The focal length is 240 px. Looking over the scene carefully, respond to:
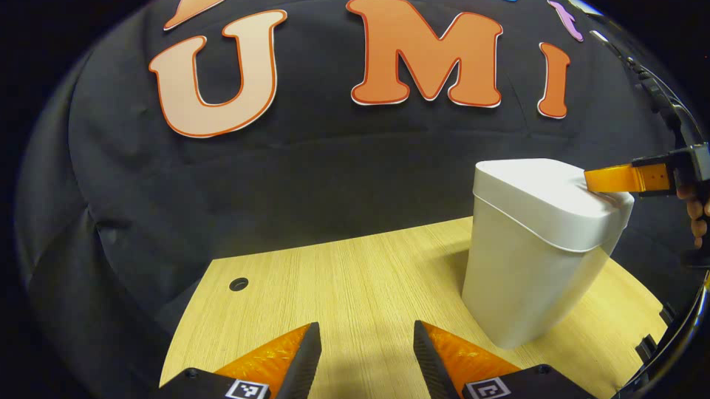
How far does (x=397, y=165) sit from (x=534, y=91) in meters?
0.49

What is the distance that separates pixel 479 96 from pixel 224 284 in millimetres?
816

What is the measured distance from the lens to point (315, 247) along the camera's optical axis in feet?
2.01

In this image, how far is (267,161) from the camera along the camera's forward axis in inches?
18.46

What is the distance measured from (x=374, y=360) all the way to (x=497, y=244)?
0.29 m

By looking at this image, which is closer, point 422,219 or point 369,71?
point 369,71

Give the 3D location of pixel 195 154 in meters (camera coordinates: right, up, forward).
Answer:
(-0.345, 0.122, 0.423)

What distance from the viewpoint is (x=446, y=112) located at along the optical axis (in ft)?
1.56

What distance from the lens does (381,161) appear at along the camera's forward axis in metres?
0.52

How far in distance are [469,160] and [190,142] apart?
2.155 ft

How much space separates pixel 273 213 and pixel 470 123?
53.3 cm

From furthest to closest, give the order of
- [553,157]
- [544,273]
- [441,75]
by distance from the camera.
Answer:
[553,157] → [441,75] → [544,273]

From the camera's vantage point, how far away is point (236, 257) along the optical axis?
0.59 metres

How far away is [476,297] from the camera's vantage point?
345 millimetres

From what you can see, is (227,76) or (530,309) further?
(227,76)

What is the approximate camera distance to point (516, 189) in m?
0.22

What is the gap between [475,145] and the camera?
0.53 metres

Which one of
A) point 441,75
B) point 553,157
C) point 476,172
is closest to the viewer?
point 476,172

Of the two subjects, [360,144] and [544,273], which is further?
[360,144]

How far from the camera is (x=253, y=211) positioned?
1.717 feet

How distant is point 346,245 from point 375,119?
0.36 meters

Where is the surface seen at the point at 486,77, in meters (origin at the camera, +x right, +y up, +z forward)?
(0.301, 0.340, 0.425)

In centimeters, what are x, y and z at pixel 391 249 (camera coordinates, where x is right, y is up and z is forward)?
(9.2, -14.2, 57.8)
